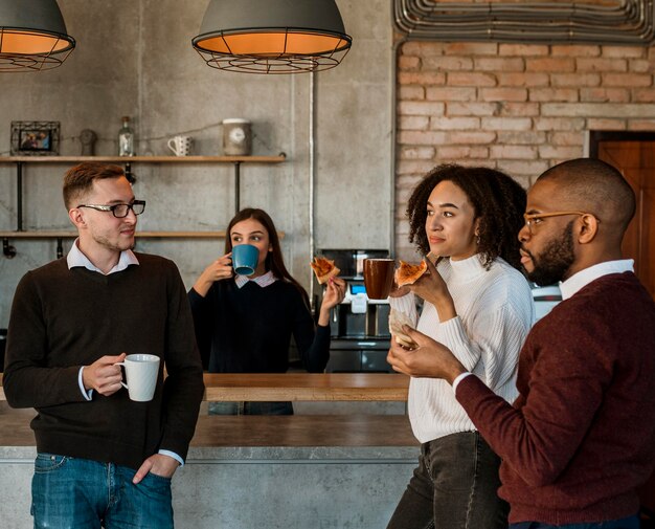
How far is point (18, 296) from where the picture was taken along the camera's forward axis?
7.08ft

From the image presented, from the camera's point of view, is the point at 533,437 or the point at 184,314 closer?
the point at 533,437

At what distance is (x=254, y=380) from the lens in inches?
117

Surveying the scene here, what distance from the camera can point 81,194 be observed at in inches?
88.4

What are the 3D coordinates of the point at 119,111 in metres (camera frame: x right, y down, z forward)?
(-1.30, -0.96, 5.86)

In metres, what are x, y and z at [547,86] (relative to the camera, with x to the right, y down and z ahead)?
(1.40, -1.13, 5.94)

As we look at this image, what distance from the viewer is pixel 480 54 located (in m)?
5.90

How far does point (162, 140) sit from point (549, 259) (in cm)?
455

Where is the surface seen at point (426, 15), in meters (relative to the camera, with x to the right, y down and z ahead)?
(0.62, -1.55, 5.82)

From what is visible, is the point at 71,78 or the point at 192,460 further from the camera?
the point at 71,78

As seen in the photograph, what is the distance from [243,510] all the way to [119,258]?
1.10 metres

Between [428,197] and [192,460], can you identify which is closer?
[428,197]

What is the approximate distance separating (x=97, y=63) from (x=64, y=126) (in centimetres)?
45

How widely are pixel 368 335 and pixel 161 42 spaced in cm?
226

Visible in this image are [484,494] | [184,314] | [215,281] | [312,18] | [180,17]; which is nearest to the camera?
[484,494]

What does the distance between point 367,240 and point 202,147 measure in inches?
47.1

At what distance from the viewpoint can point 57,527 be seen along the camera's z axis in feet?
6.87

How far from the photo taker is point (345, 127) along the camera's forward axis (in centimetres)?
591

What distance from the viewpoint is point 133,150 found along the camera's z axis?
575 cm

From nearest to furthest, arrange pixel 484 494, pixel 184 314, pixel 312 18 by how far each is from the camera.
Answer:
pixel 484 494 → pixel 184 314 → pixel 312 18

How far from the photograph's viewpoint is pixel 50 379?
2082mm

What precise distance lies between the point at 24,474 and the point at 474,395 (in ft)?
5.99

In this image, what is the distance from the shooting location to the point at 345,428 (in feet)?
10.3
